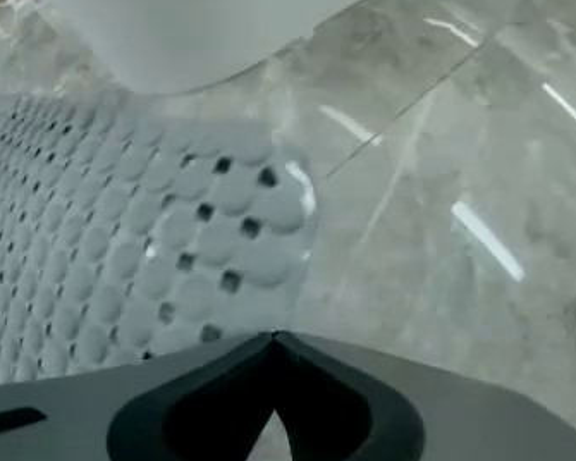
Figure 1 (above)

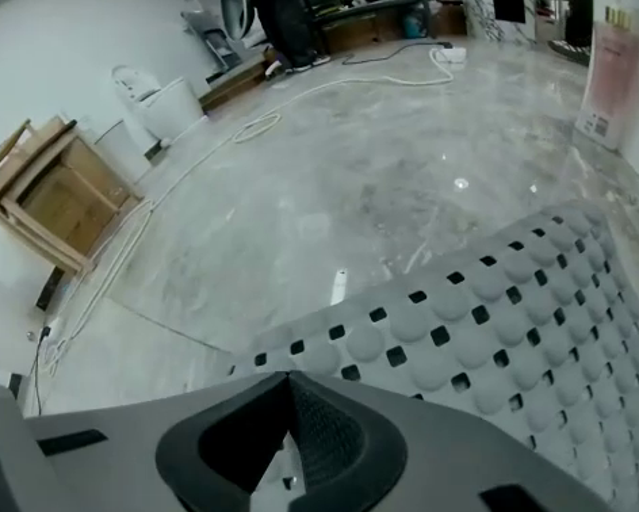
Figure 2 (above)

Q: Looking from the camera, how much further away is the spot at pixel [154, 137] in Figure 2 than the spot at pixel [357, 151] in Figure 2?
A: 125.2 cm
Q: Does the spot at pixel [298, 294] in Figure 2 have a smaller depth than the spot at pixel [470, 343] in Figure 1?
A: No
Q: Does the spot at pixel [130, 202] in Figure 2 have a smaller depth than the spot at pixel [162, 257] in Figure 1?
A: No
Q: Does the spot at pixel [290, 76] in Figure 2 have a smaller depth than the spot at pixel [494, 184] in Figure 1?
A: No
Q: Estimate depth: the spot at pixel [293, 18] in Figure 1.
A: 15.2 cm
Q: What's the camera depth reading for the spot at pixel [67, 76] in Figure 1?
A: 22.7 cm
